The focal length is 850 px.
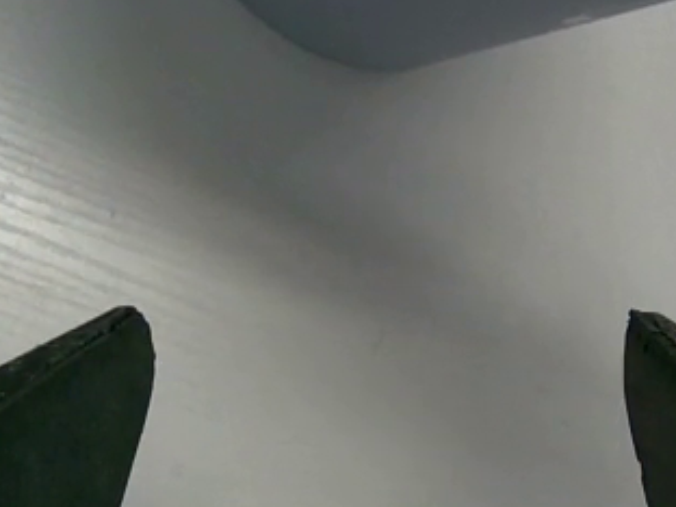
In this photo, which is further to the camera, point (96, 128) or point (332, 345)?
point (332, 345)

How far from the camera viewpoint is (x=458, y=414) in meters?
0.383

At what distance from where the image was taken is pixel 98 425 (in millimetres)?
130

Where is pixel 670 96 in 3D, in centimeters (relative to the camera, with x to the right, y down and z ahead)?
(20.1, -9.5, 49.7)

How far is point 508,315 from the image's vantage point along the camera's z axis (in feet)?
1.332

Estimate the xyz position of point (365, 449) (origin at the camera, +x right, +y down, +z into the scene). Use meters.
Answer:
(0.012, 0.081, 0.354)

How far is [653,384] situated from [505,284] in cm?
28.2

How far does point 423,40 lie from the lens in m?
0.318

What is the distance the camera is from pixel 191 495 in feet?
1.024

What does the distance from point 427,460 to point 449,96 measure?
0.547ft

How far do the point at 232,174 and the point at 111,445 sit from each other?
8.09 inches

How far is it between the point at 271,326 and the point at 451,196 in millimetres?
111

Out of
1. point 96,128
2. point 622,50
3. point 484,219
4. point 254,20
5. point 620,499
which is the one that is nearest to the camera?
point 96,128

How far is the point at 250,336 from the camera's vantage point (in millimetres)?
330

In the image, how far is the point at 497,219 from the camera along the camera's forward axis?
40.7 centimetres

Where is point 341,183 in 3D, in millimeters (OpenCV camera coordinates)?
(2, -30, 359)

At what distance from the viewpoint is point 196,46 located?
0.327 metres

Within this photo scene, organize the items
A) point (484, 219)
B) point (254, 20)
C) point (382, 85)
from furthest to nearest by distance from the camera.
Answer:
point (484, 219), point (382, 85), point (254, 20)

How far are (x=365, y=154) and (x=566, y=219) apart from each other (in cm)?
12.9

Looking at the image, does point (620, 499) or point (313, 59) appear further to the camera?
point (620, 499)

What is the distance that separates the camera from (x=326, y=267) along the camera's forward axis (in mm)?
351

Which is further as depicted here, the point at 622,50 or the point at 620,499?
the point at 622,50

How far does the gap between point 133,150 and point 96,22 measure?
4.7 centimetres
